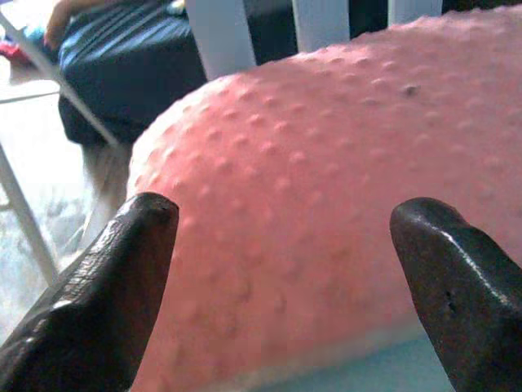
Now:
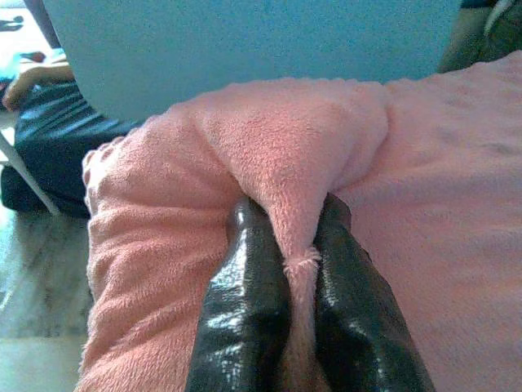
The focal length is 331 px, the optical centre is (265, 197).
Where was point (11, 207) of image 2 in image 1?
[75, 140]
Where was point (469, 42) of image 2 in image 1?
out of view
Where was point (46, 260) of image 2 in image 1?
[114, 184]
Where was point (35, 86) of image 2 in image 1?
[70, 20]
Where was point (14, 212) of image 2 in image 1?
[79, 145]
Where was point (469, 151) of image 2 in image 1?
out of view
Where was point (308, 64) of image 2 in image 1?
out of view
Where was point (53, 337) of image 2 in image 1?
hidden
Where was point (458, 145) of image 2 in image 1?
out of view
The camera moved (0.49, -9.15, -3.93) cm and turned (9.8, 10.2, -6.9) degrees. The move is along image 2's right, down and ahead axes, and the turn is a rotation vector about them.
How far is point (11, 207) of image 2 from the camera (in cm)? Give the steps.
Same point in image 1: (75, 140)
Lens distortion: small
Corrected for the turn = (75, 140) rotated by (-9.8, -10.2, 6.9) degrees = (-1, 165)
Shift in y = 165 - 207 = -42 px
Pixels from centre = 165 - 197 = -32 px
Depth = (focal length · move down - pixels from centre · move ahead) / shift = (331 · (-9.15) - (-32) · (-3.93)) / (-42) = (-3028.65 - 125.76) / (-42) = -3154.41 / (-42) = 75.1 cm
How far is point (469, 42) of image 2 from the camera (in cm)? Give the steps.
Same point in image 1: out of view, so can't triangulate
Depth by eye ≈ 70.9 cm
